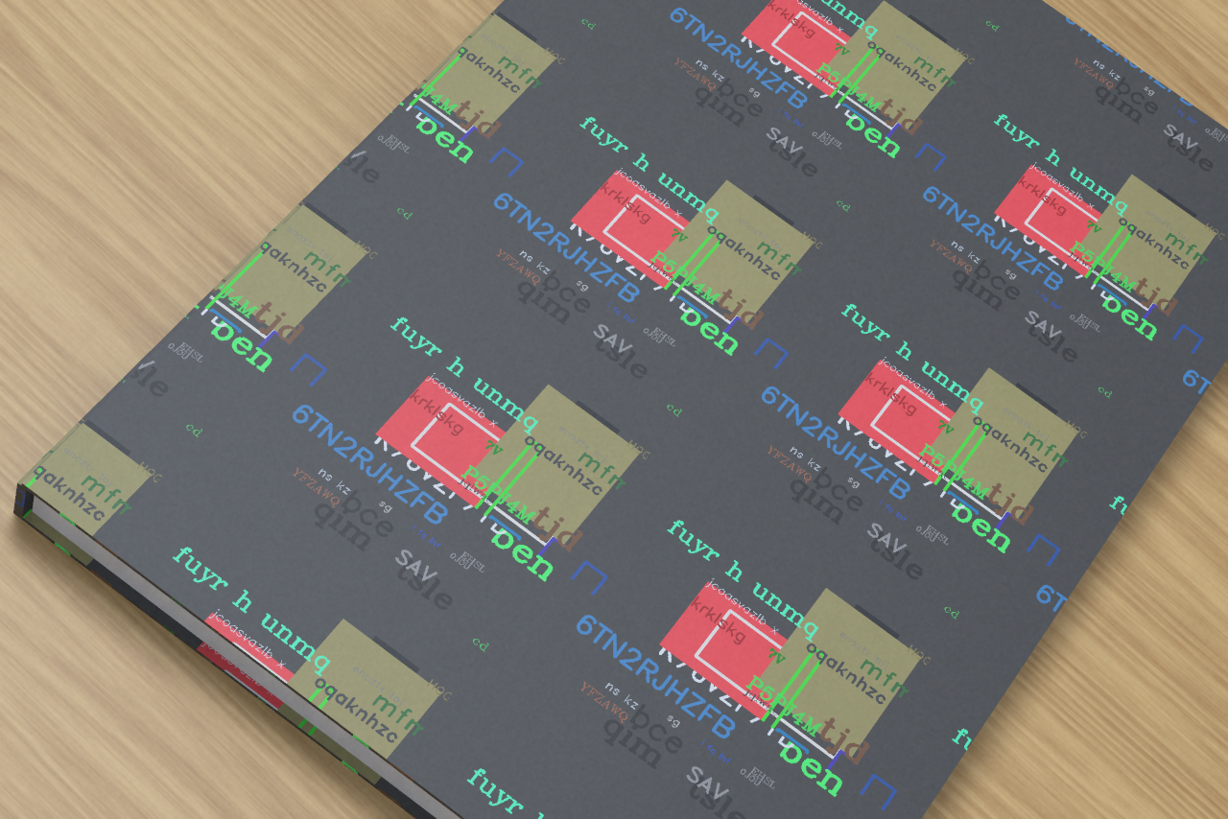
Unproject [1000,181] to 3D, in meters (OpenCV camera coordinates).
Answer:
(0.080, -0.047, 0.561)

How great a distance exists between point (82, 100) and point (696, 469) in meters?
0.142

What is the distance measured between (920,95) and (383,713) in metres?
0.188

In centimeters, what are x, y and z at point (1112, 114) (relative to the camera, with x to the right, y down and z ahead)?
(10.7, -6.3, 57.8)

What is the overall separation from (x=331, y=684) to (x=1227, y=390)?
0.209 m

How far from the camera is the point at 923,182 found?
21.87 inches

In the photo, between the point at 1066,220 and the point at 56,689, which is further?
the point at 1066,220

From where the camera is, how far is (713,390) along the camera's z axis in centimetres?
51.7

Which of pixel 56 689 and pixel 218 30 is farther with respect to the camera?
pixel 218 30

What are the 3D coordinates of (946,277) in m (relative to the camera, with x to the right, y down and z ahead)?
(0.067, -0.027, 0.545)

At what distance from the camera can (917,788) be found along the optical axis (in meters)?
0.485

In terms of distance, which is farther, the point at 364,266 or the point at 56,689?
the point at 364,266

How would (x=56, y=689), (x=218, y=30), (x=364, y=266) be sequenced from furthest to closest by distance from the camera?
(x=218, y=30)
(x=364, y=266)
(x=56, y=689)

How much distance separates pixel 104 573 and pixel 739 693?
0.115 m

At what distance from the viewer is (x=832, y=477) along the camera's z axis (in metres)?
0.514

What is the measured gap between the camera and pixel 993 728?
0.510m

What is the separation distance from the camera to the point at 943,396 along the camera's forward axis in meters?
0.530

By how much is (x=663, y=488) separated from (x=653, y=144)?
0.079m

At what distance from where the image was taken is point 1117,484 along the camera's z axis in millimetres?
529

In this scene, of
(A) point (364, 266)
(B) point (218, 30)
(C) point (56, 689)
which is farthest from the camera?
(B) point (218, 30)

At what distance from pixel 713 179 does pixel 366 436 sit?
97 mm

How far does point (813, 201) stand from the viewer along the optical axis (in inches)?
21.49

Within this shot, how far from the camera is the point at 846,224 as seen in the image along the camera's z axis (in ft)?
1.788
